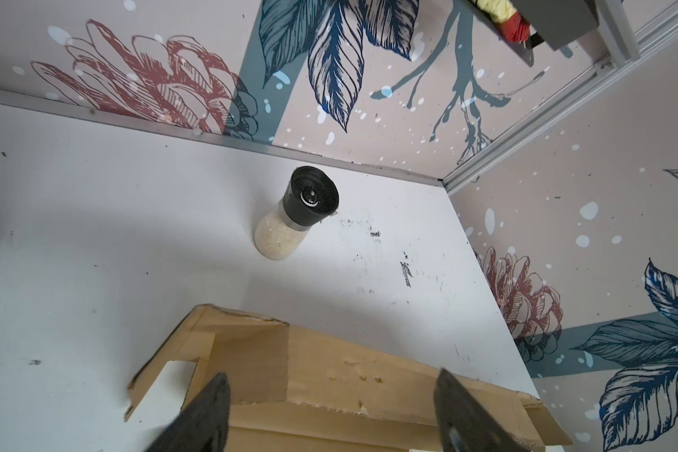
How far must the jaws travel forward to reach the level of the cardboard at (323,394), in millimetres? approx. 46 millimetres
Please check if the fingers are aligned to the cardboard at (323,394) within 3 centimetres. no
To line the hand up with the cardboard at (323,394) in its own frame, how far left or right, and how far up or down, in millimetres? 3 millimetres left / 74 millimetres down
